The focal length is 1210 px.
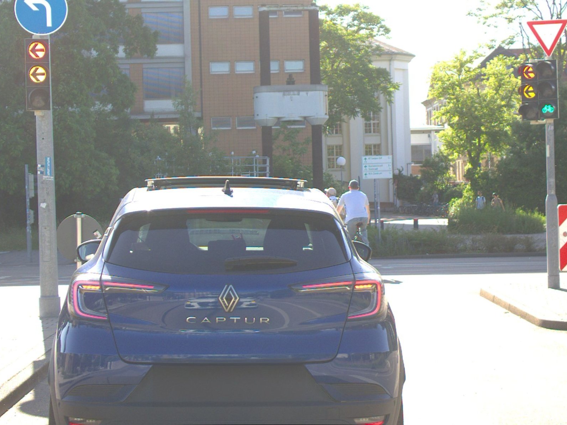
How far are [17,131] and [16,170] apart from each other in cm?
171

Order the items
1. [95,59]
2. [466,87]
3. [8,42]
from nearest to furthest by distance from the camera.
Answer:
[8,42] < [95,59] < [466,87]

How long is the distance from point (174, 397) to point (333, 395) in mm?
748

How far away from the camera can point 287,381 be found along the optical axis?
18.3 ft

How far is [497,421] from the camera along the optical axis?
814 centimetres

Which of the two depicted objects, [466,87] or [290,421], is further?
[466,87]

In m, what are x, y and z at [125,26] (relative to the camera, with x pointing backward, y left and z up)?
(-59.63, 7.74, 9.11)

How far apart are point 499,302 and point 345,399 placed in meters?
11.2

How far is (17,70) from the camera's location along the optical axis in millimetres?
61690

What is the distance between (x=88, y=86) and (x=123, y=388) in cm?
4895

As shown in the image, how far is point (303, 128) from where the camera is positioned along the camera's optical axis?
66899 mm

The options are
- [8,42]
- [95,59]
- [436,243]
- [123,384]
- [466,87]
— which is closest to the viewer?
[123,384]

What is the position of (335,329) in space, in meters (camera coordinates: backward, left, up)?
(-5.73, -0.24, -0.55)

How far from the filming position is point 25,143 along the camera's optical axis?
51087 mm

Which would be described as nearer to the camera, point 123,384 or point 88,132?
point 123,384

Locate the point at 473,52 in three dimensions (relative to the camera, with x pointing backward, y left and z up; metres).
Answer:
(-71.97, -11.22, 9.38)

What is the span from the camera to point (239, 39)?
261ft

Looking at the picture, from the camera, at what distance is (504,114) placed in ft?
249

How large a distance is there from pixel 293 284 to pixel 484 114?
235 ft

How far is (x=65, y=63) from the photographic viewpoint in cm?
5525

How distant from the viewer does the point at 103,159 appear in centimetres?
5415

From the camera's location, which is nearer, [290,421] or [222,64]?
[290,421]

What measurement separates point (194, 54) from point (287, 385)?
75056 mm
